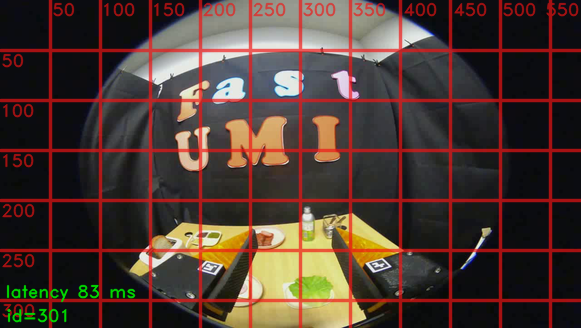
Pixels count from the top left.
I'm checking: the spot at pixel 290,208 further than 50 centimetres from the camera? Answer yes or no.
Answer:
yes
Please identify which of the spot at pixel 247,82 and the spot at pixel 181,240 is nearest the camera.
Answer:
the spot at pixel 181,240
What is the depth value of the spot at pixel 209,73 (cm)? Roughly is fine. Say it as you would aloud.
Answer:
seventy-three centimetres
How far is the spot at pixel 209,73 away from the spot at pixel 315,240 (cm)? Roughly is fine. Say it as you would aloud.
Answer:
one hundred thirty-nine centimetres
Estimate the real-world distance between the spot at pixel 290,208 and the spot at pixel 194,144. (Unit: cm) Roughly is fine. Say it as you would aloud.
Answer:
seventy-seven centimetres
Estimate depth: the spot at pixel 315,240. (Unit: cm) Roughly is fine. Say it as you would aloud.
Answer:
sixty-two centimetres
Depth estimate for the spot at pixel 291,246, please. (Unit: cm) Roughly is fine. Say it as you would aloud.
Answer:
fifty-seven centimetres
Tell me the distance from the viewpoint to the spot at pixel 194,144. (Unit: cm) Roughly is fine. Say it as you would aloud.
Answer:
eighty centimetres
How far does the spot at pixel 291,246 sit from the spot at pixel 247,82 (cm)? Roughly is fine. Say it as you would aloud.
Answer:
one hundred eight centimetres
